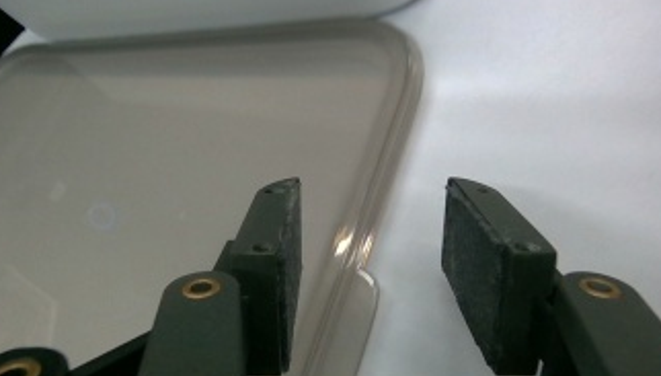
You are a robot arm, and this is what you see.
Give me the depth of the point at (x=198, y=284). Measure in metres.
0.070 metres.
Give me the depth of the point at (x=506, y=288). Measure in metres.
0.069 metres.
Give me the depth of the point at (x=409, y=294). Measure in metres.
0.117 metres.
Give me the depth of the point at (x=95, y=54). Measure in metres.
0.270 metres.
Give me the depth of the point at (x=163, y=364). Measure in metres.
0.053 metres.
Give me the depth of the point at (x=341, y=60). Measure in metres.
0.173 metres.
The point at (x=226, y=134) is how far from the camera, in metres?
Maybe 0.179 metres.
